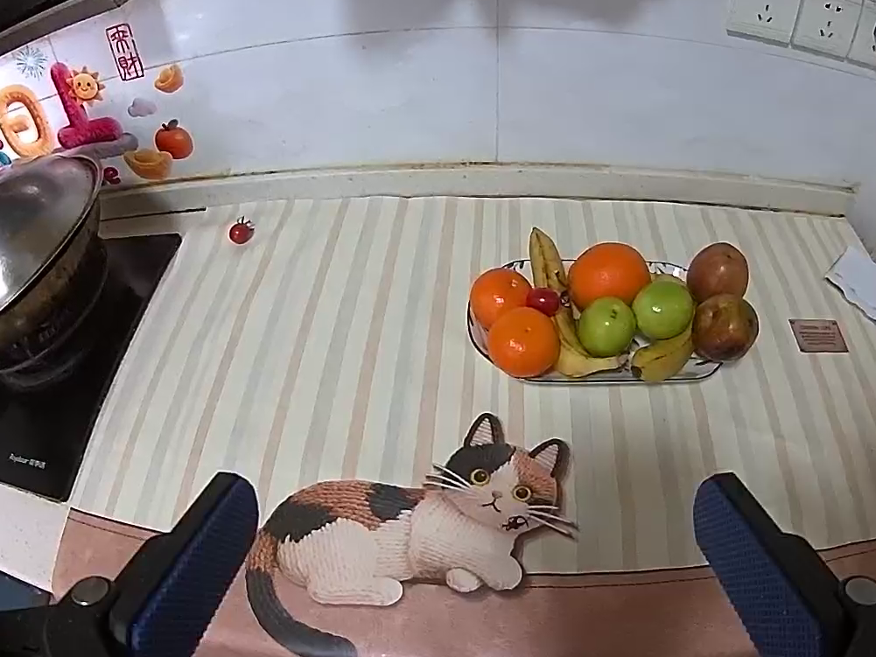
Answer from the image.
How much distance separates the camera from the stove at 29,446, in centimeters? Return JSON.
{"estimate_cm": 43.7}
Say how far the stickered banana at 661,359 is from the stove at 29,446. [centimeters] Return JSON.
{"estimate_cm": 67.0}
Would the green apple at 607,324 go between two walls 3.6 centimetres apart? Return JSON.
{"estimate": false}
